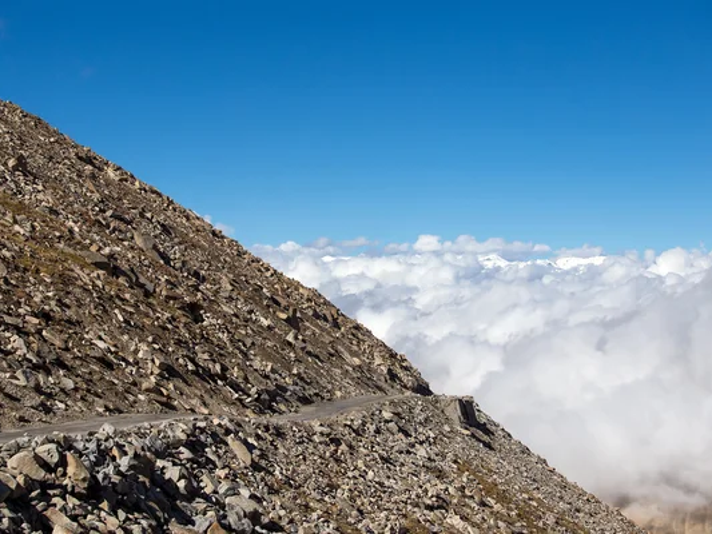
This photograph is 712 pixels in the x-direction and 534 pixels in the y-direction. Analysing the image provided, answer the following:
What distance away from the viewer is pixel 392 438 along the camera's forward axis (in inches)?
2148

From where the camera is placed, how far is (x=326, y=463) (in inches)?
1620

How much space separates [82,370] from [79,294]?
898 cm

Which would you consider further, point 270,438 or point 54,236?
point 54,236

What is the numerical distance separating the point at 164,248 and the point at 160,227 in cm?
590

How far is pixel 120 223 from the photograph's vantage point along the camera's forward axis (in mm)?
68093

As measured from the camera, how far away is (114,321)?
47.3m

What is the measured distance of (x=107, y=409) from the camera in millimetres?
37461

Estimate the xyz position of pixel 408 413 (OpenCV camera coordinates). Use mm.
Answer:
(4796, 13485, 64565)

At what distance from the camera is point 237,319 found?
6630 centimetres

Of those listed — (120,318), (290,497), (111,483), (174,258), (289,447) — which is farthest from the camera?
(174,258)

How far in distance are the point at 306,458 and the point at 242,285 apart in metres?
40.4

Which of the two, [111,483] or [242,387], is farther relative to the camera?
[242,387]

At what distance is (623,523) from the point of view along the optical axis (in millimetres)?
73291

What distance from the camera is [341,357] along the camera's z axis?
79.0 m

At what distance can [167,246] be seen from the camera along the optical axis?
72.7m

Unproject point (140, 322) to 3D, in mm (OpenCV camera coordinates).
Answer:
(-15487, 3992, 50185)

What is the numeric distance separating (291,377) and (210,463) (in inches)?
1213

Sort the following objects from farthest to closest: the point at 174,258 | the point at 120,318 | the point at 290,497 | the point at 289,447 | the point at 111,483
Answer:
the point at 174,258 → the point at 120,318 → the point at 289,447 → the point at 290,497 → the point at 111,483

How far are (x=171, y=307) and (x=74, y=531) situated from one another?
38519 millimetres

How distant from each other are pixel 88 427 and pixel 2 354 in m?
6.73

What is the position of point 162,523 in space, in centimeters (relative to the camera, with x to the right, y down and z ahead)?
(-667, 886, 2401)

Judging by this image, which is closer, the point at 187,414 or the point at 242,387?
the point at 187,414
